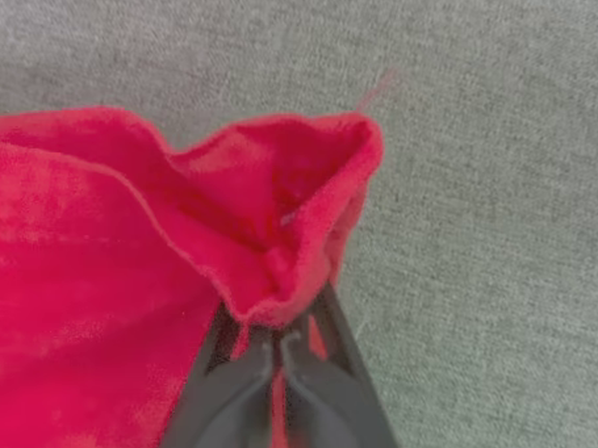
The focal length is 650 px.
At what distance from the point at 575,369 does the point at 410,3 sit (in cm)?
10.2

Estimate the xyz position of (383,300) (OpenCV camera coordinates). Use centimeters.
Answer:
(2.1, 1.9, 16.5)

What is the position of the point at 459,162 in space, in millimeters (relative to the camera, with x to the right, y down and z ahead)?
(41, -16, 167)

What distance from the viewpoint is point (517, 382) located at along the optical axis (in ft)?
0.548

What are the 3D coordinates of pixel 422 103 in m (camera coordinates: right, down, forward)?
(0.032, -0.031, 0.166)

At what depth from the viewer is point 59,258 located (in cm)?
16.2

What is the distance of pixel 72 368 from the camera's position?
0.532 ft

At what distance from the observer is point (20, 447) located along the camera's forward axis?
15.8 cm

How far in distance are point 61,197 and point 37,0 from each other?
2.09 inches

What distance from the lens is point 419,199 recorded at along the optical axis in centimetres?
16.6

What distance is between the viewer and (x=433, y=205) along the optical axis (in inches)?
6.54

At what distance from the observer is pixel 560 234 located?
16.9 cm

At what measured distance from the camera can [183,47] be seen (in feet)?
0.532

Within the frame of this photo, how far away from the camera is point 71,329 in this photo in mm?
163

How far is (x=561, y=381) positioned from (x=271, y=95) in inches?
4.03
